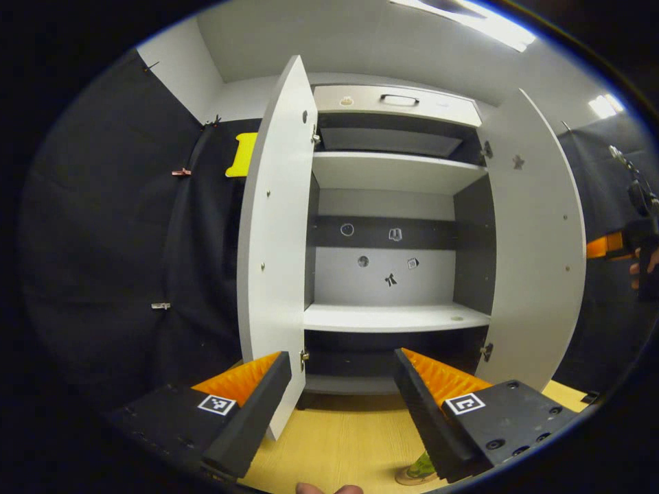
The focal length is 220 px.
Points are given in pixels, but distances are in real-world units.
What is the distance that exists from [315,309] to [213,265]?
583 mm

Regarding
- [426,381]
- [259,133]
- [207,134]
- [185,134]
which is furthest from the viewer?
[207,134]

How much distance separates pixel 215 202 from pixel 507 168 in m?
1.121

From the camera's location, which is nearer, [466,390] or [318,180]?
[466,390]

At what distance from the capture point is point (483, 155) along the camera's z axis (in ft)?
1.482

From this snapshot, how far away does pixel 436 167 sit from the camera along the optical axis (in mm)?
516

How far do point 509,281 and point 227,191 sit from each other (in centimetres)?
113.4

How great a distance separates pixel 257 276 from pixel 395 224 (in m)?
0.604

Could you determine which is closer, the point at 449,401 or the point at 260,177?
the point at 449,401

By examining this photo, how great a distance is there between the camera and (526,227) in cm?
31.5

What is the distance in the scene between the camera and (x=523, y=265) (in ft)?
1.060

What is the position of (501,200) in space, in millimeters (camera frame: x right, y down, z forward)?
(418, -132, 405)

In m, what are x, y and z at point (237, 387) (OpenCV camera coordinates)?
(-0.052, 0.086, 0.089)

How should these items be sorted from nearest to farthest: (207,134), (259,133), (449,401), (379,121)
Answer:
1. (449,401)
2. (259,133)
3. (379,121)
4. (207,134)

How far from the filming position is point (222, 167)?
950 millimetres

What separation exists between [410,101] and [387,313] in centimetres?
70.7

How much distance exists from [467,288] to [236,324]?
3.163ft

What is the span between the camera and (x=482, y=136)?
43.2cm

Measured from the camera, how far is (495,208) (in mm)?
438

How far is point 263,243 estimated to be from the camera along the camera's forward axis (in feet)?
0.841

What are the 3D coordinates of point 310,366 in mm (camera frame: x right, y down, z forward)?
(-61, 402, 566)

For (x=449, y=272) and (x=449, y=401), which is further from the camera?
(x=449, y=272)

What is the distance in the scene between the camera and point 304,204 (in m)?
0.451
